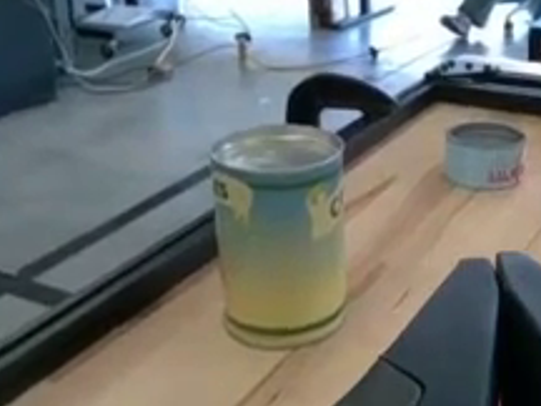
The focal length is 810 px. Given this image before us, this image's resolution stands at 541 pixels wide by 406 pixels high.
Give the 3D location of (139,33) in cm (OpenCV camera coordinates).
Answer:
(-66.9, -89.6, 441.0)

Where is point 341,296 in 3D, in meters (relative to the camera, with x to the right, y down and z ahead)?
(0.040, 0.051, 0.446)

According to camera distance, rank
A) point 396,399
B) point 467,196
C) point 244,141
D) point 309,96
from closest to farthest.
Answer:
point 396,399 < point 244,141 < point 467,196 < point 309,96

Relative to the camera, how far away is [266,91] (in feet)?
12.160

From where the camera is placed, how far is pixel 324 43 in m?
4.462

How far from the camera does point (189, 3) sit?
520.0 centimetres

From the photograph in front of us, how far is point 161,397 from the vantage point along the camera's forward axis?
402mm

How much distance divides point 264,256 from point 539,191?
0.884 feet

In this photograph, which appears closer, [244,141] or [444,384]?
[444,384]

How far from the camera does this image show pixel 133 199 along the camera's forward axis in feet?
8.904

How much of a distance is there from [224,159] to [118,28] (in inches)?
159.69

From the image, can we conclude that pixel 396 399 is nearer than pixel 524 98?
Yes

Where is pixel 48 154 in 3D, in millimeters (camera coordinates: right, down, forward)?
(-787, -185, 3143)

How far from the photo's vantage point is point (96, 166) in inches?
118.63

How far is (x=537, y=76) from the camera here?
0.805 meters

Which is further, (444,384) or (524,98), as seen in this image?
(524,98)

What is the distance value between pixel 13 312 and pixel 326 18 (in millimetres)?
3172

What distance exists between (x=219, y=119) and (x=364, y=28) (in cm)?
168.4

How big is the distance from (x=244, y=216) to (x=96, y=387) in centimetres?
10.7

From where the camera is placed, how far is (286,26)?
15.968 ft

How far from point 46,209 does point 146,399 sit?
7.786 feet

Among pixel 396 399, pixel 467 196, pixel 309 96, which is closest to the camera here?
pixel 396 399

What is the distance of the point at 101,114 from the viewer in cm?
355.3
